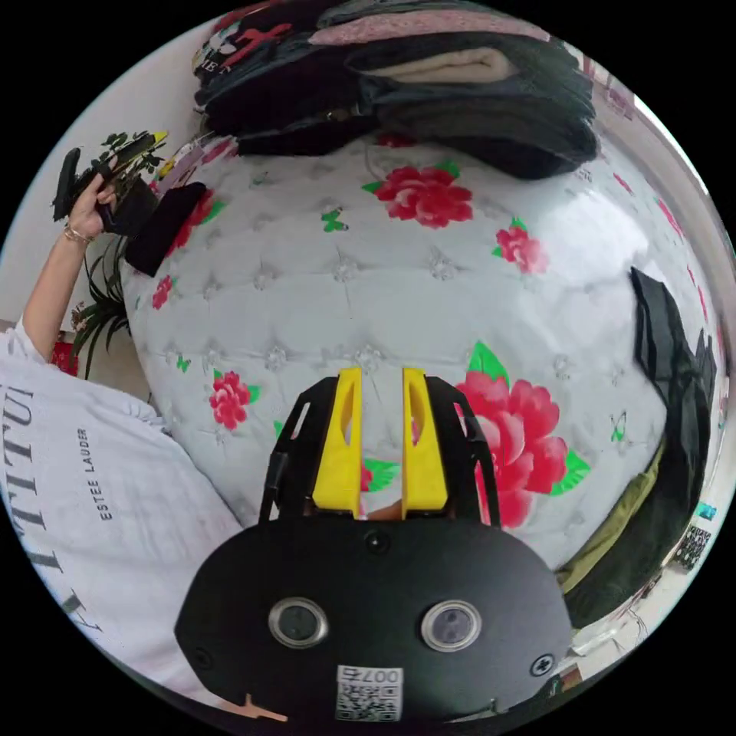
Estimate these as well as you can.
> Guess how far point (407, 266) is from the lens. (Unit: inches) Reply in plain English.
Point (407, 266) sits 9.0 inches from the camera.
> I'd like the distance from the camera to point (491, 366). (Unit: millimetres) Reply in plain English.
Relative to the camera, point (491, 366) sits at a depth of 207 millimetres.
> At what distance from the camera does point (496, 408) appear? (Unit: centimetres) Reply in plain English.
The estimated depth of point (496, 408) from the camera is 20.3 centimetres.
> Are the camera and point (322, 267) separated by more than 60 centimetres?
No.
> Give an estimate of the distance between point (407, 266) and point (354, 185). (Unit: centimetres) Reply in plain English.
A straight line from point (407, 266) to point (354, 185) would be 17.2 centimetres long.
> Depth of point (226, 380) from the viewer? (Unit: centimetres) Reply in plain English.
Point (226, 380) has a depth from the camera of 25.2 centimetres.
